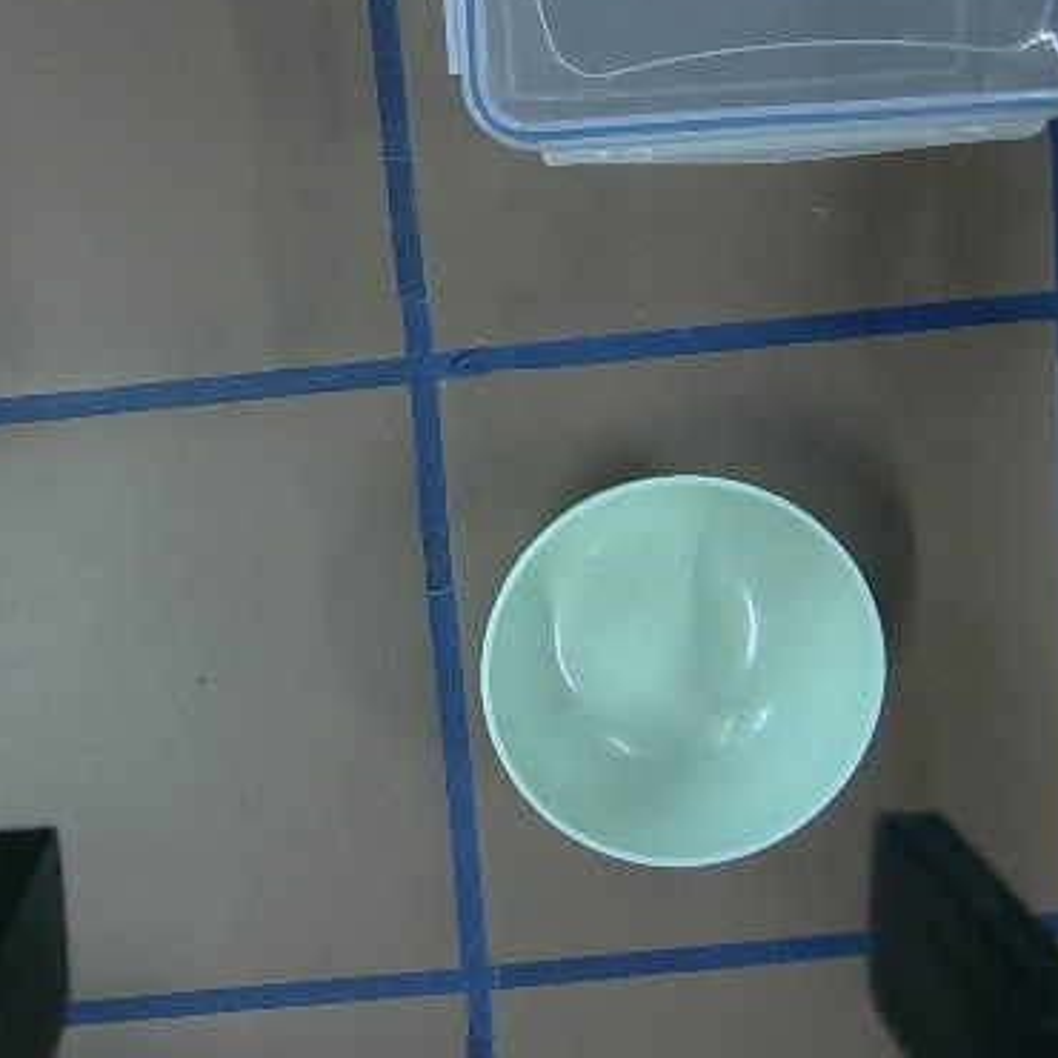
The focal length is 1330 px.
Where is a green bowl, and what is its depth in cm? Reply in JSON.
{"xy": [681, 650], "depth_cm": 49.7}
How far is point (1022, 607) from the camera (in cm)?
49.8
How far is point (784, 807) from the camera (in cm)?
45.6
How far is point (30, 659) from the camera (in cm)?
50.3
